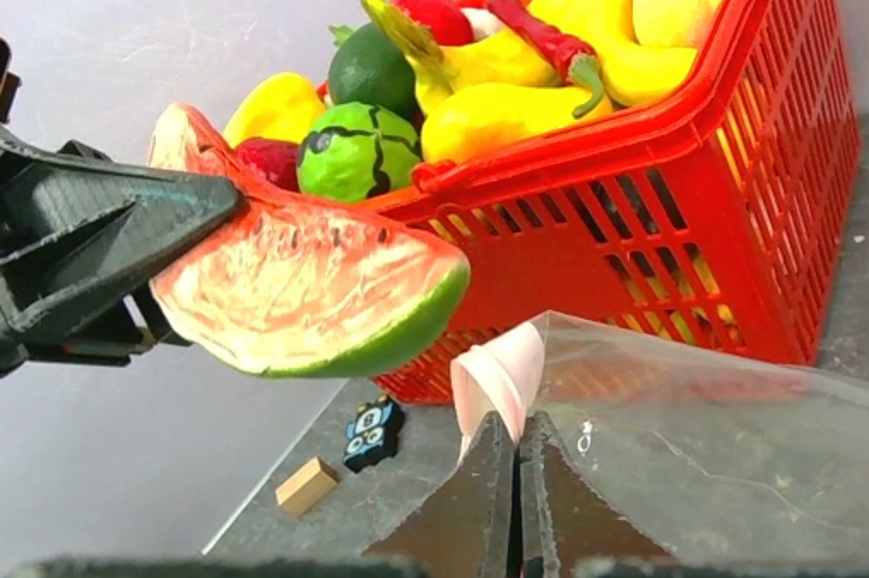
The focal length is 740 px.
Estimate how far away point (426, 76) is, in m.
0.469
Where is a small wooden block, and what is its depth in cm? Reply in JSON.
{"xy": [310, 484], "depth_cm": 66.2}
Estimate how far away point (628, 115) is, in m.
0.304
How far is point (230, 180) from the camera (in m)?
0.248
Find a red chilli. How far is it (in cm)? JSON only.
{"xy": [563, 48], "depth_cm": 43.4}
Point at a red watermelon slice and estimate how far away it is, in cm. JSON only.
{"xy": [315, 293], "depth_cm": 22.5}
